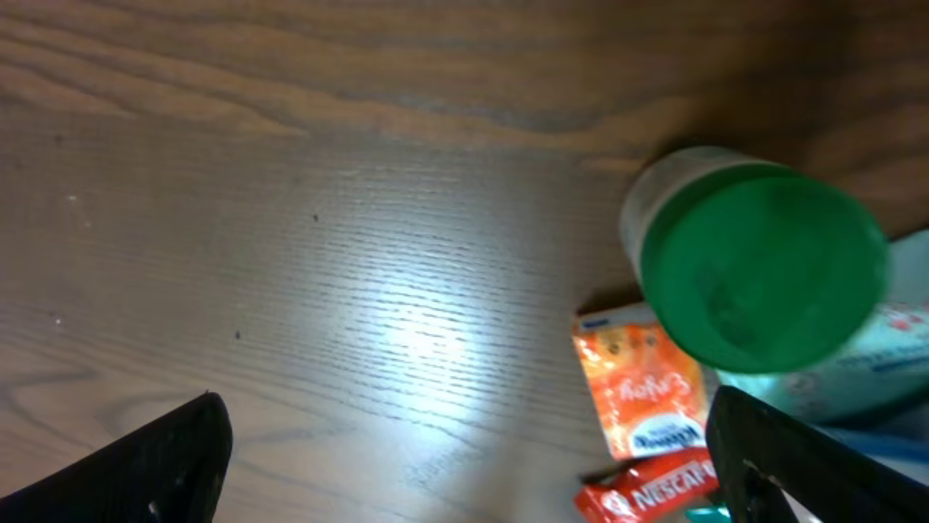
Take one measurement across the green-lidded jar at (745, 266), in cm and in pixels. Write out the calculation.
True size ≈ 6.5 cm
Edge pixels: (702, 362), (789, 169)
Size in pixels = √((789 - 702)² + (362 - 169)²) = 212 px
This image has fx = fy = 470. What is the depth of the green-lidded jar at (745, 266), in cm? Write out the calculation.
Distance from the camera = focal length · true size / size in pixels = 470 · 6.5 / 212 = 14.4 cm
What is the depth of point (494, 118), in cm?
22.5
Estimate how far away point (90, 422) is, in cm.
35.0
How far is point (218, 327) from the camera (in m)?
0.30
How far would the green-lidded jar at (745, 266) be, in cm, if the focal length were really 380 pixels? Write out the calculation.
Distance from the camera = focal length · true size / size in pixels = 380 · 6.5 / 212 = 11.7 cm
